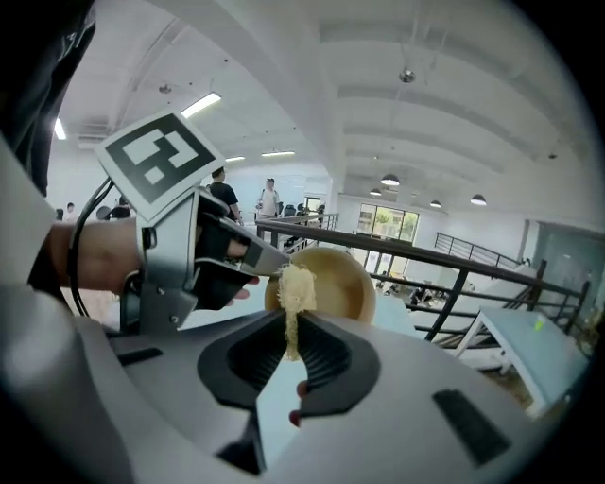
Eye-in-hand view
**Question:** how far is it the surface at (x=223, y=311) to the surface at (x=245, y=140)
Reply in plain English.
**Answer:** roughly 5.51 metres

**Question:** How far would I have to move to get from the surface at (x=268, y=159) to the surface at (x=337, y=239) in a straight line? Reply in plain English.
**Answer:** Estimated: 5.45 metres.

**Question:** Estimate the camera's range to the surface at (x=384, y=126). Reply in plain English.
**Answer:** Around 2.65 metres.

